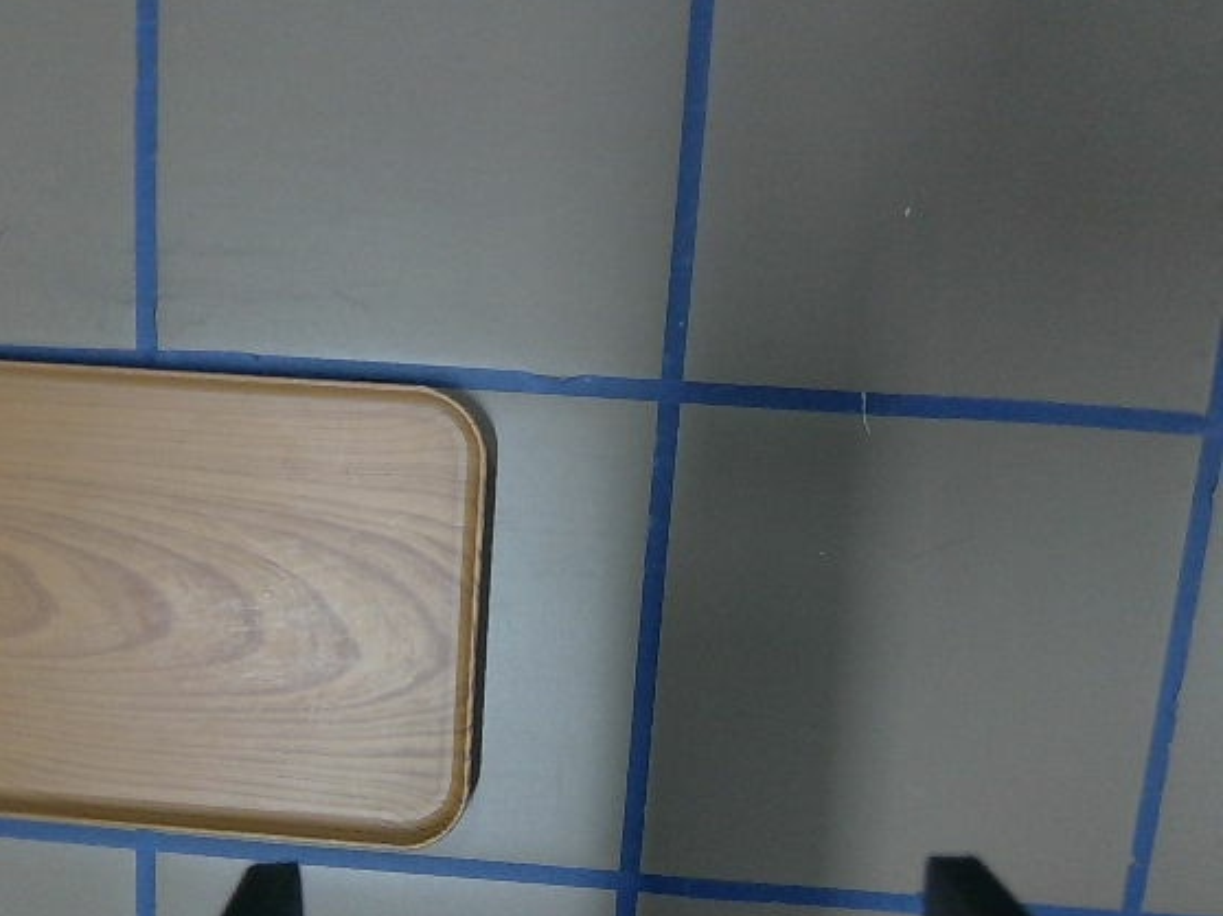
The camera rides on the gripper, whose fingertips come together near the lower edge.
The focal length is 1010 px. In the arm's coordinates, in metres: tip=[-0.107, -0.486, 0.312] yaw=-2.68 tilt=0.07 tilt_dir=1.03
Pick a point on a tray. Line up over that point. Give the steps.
Tray: at (143, 597)
Going straight down, the gripper lands at: (596, 542)
Offset right in the image ≈ -0.218 m
Offset up in the image ≈ -0.027 m
Image right, in the arm's axes = (cos(yaw), sin(yaw)) = (cos(-2.68), sin(-2.68)) = (-0.895, -0.445)
Image up, in the arm's axes = (-sin(yaw), cos(yaw)) = (0.445, -0.895)
Move = offset right * image right + offset up * image up = -0.218 * (-0.895, -0.445) + (-0.027) * (0.445, -0.895) = (0.183, 0.121) m
Target = tip + move = (-0.107, -0.486) + (0.183, 0.121) = (0.076, -0.365) m
Distance to move = sqrt(0.183^2 + 0.121^2) = 0.219 m
Lined up to begin with (within 0.02 m)? 0.219 >= 0.02, so no
